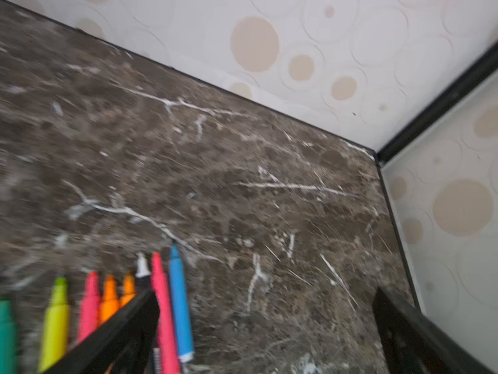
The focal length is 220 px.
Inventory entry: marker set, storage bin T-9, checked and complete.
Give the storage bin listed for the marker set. T-9
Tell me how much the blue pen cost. Can't tell from the photo.
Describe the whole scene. Several colorful pens or markers lie side by side on a dark brown, marble-patterned surface with pale veins. Behind and to the right are light walls or panels with a pattern of circles and beige dots, meeting at a dark strip in the corner. Dark, blurry gripper fingers show at the bottom edge.
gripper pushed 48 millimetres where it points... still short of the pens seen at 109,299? Yes.
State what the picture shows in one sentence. A row of colorful pens or markers rests on a dark marbled surface, in front of pale surfaces patterned with circles.
